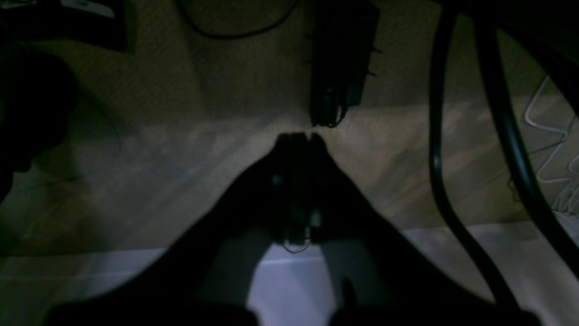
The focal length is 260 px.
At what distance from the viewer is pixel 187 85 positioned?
1.157 feet

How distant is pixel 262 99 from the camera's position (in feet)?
1.20

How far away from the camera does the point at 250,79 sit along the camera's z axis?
34.6 centimetres

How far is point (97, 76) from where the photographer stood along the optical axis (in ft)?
1.14

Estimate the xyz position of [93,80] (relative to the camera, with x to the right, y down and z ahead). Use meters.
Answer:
(-0.260, -0.109, 0.350)

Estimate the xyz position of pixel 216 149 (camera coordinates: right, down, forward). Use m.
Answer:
(-0.119, -0.022, 0.428)

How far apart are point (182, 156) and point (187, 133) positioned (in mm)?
55

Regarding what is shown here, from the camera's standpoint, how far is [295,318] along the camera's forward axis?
511 millimetres

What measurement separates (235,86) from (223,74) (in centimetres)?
2.1

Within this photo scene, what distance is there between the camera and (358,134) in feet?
1.42

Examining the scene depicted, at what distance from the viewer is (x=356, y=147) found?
45.1 centimetres

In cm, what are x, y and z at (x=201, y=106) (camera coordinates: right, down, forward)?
(-12.5, -8.0, 37.5)

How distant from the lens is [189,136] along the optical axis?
41.1cm

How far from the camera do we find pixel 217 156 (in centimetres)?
43.8
